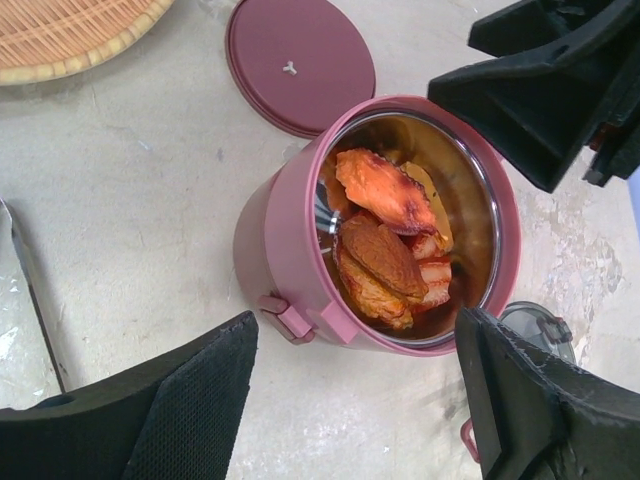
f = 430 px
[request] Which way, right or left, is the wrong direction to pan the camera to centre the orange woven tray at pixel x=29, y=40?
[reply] Right
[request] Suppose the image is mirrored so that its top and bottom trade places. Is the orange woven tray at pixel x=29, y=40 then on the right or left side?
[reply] Left
